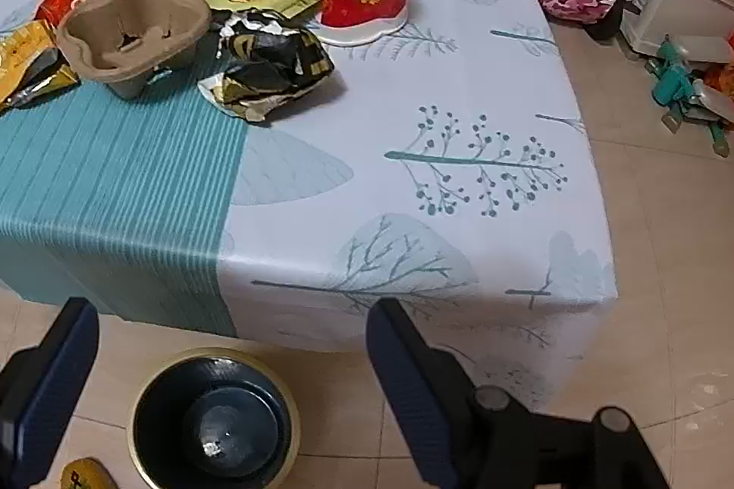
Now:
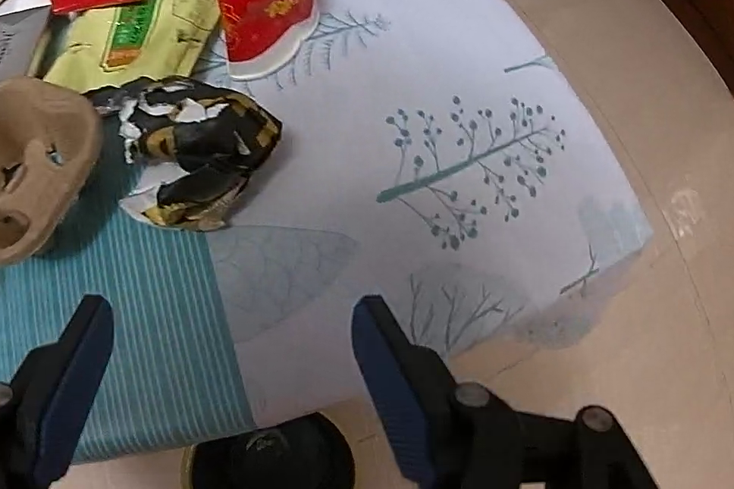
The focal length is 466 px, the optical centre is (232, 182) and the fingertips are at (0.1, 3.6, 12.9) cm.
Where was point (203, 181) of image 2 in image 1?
[260, 72]
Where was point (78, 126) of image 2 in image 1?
[193, 18]
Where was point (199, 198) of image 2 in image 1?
[252, 85]
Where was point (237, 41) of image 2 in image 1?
[330, 9]
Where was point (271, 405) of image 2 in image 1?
[235, 257]
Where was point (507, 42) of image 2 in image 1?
[549, 98]
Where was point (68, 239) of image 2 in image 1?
[150, 94]
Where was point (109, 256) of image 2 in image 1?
[174, 114]
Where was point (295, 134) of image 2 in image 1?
[345, 88]
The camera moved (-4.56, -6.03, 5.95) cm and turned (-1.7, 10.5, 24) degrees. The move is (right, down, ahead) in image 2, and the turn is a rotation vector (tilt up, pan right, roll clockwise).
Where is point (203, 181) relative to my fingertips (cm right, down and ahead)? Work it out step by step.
In image 1: (260, 72)
Lens distortion: small
Corrected for the turn = (260, 72) rotated by (1.7, -10.5, -24) degrees = (125, 72)
Shift in y = 72 − 181 = -109 px
Pixels from centre = 72 − 182 = -110 px
Depth = (focal length × move down − pixels from centre × move ahead) ÷ shift = (466 × (-6.03) − (-110) × 5.95) ÷ (-109) = (-2809.98 − (-654.5)) ÷ (-109) = -2155.48 ÷ (-109) = 19.8 cm
Right of the camera = (x − centre x) × depth ÷ focal length = (203 − 232) × 19.8 ÷ 466 = -1.2 cm
Down from the camera = (y − centre y) × depth ÷ focal length = (181 − 182) × 19.8 ÷ 466 = 0.0 cm
From the fingertips = (right, down, depth) − fingertips = (-1.2, 0.0, 19.8) − (0.1, 3.6, 12.9) = (-1.3, -3.6, 6.9) cm
If I closed now, would that point be between the fingertips? no
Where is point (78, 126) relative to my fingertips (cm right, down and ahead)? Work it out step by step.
In image 1: (193, 18)
Lens distortion: too large to triangulate
Depth by eye ≈ 22.8 cm
Right of the camera ≈ -7.9 cm
Down from the camera ≈ -2.9 cm
From the fingertips = (right, down, depth) − fingertips = (-7.9, -2.9, 22.8) − (0.1, 3.6, 12.9) = (-8.0, -6.5, 9.9) cm
If I closed now, would that point be between the fingertips? no
